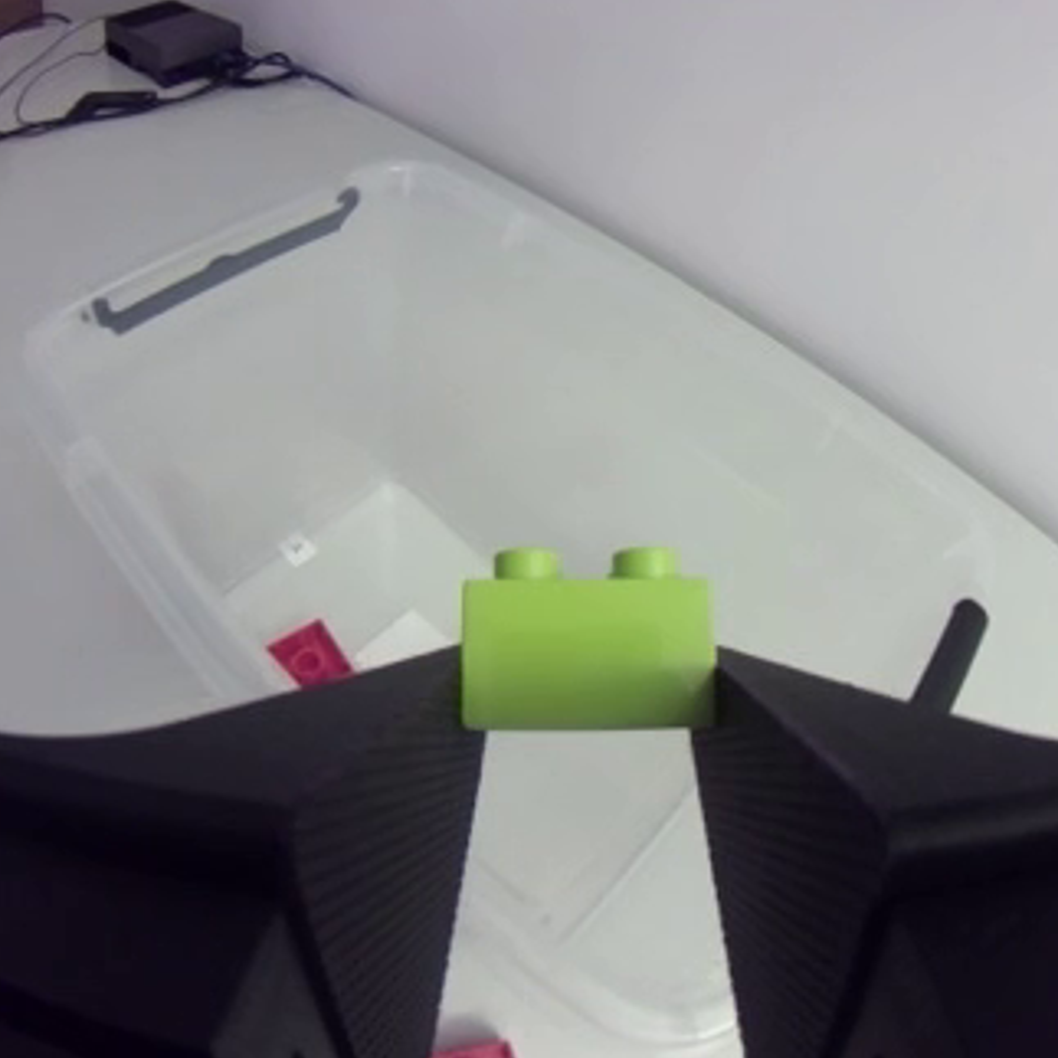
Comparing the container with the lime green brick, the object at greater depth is the container.
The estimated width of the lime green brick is 1.8 cm.
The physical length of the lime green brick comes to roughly 3.0 cm.
